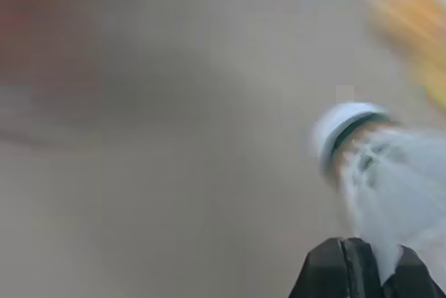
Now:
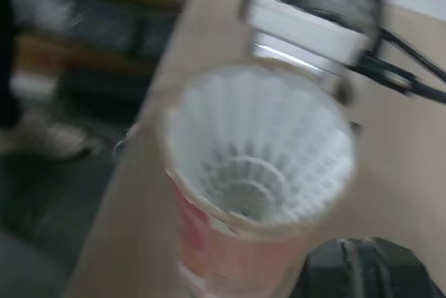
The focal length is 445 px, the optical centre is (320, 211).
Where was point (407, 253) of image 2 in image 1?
on the gripper
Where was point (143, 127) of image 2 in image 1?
out of view
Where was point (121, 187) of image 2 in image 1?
out of view
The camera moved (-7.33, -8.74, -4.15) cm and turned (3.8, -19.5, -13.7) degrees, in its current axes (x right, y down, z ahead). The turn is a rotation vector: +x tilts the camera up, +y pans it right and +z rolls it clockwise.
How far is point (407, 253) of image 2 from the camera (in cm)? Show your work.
Match in image 1: it moves with the camera, so can't triangulate
Depth: about 8.0 cm
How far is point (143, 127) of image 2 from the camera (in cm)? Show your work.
Match in image 1: out of view, so can't triangulate
Depth: about 34.3 cm
